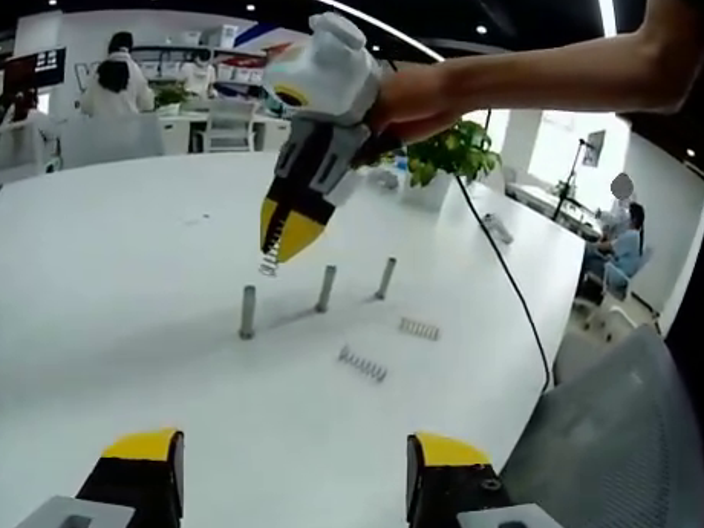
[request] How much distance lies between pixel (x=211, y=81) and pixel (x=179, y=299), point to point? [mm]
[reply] around 4662 mm
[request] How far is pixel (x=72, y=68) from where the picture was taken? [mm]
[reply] around 2933 mm
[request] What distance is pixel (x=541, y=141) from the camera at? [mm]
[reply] around 4463 mm
